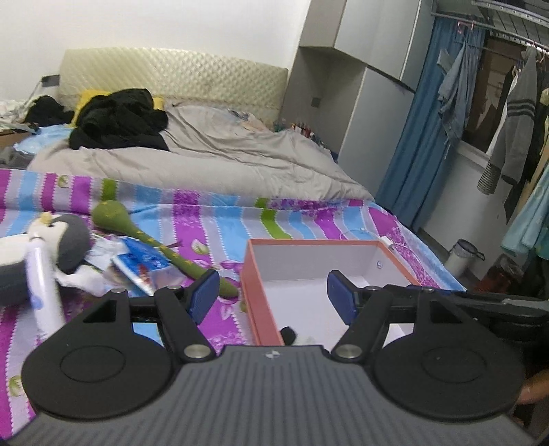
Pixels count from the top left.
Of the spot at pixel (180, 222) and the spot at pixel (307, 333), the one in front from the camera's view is the spot at pixel (307, 333).
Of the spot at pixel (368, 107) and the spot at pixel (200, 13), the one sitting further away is the spot at pixel (368, 107).
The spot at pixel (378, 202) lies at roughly 8.3 ft from the camera.
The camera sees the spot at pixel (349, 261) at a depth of 1.9 ft.
